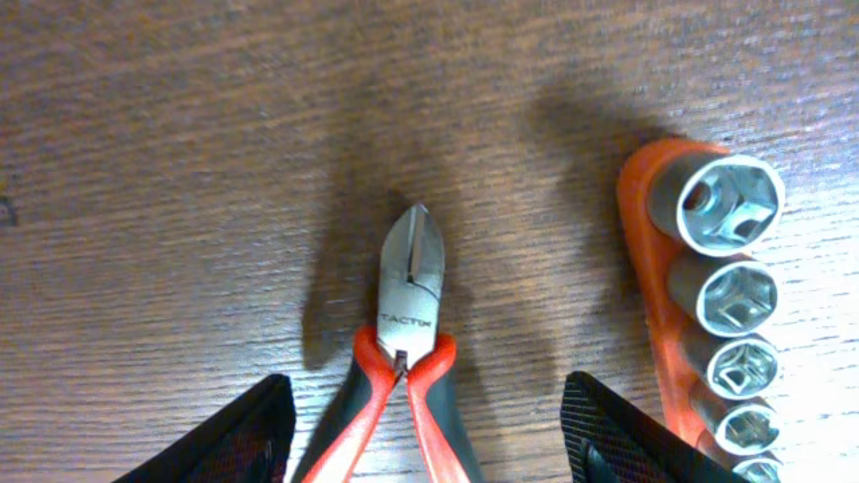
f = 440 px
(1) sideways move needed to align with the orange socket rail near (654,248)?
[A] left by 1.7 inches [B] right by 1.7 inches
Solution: B
